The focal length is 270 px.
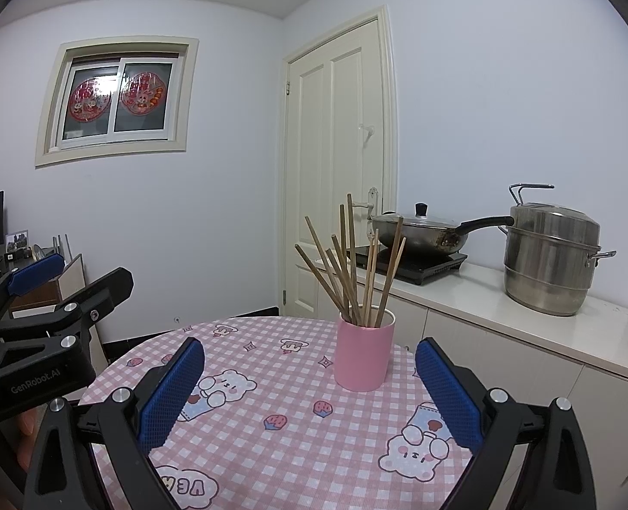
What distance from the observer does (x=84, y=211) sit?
1.13 meters

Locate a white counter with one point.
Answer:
(504, 304)

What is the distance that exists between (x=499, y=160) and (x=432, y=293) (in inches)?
23.81

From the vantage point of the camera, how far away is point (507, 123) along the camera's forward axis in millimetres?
680

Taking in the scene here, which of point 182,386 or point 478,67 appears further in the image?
point 478,67

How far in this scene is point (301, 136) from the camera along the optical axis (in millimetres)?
1615

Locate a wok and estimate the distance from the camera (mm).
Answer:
(422, 237), 674 mm

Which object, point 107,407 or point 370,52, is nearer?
point 107,407

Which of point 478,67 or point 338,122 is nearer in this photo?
point 478,67

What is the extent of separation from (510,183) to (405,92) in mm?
612

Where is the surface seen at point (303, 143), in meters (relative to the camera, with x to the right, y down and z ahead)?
(-0.068, -0.720, 1.615)

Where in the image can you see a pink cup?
(364, 352)

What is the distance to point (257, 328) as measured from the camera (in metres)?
0.53

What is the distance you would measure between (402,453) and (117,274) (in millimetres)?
320

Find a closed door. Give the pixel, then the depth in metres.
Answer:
[336, 166], 1.405 metres

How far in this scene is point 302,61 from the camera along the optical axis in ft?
4.91

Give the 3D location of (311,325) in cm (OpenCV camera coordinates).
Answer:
(-0.6, 15.1, 55.7)

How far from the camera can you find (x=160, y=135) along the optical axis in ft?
4.56

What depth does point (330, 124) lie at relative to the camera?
1.40 meters

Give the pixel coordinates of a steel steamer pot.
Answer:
(552, 256)

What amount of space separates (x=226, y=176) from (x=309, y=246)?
0.72m

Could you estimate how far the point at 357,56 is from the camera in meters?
1.15

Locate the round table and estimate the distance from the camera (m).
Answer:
[267, 459], 0.225 m
